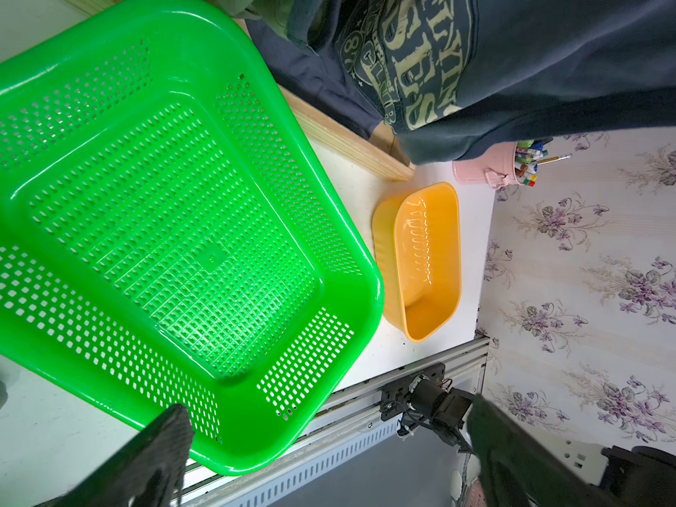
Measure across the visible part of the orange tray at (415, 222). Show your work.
Physical span ≈ 24.3 cm
Edge pixels: (412, 192), (429, 335)
Apparent span = √((429 − 412)² + (335 − 192)²) = 144 px
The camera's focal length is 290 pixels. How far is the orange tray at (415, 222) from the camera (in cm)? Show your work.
Depth = focal length × physical span ÷ apparent span = 290 × 24.3 ÷ 144 = 48.9 cm
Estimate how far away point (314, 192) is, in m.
0.31
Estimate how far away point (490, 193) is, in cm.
68.4
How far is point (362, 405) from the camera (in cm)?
54.5
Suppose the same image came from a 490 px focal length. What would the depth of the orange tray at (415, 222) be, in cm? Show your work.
Depth = focal length × physical span ÷ apparent span = 490 × 24.3 ÷ 144 = 82.7 cm
